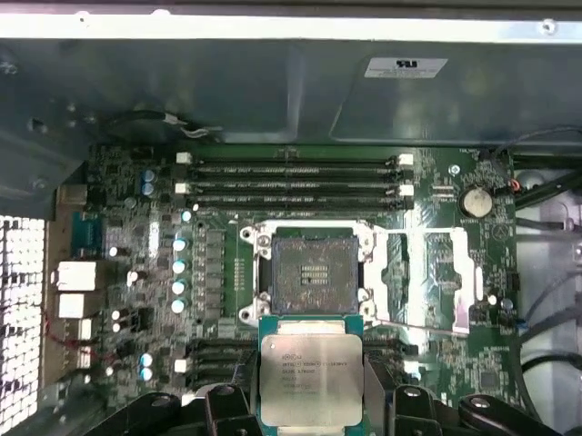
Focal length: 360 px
1. Please report the distance between the lens and the cpu at pixel (309, 377). Report lengths in cm.
around 15.0 cm
2. Estimate how far the cpu at pixel (309, 377) lies from the socket at pixel (313, 272) in the physical scene. Report lengths in cm.
around 10.3 cm
3. Can you tell me which is farther away, the socket at pixel (313, 272) or point (426, 81)?
the socket at pixel (313, 272)
4. From the camera, how far is the white label at pixel (404, 65), in cm?
around 14.4 cm
5. Point (321, 44) or point (145, 221): which one is nearer the camera?
point (321, 44)
6. depth of point (225, 358) relative to point (196, 60), how much more
Report lengths in cm.
around 9.9 cm
